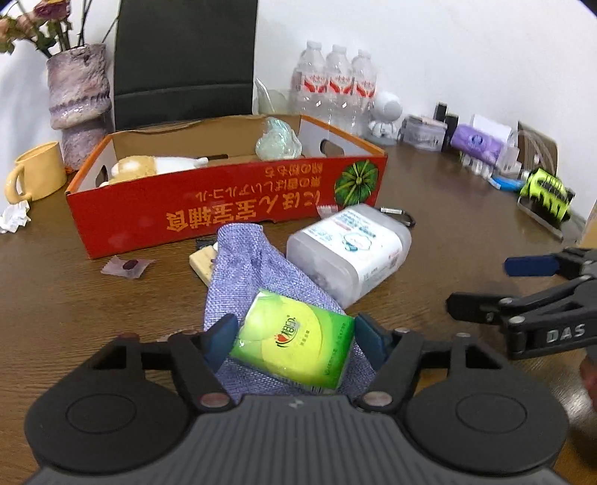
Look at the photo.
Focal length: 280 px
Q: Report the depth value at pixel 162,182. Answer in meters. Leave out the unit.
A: 0.205
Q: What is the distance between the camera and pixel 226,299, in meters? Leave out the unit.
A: 0.169
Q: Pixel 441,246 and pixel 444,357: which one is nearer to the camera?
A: pixel 444,357
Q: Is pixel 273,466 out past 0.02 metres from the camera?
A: Yes
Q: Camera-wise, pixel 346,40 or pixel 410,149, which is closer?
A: pixel 346,40
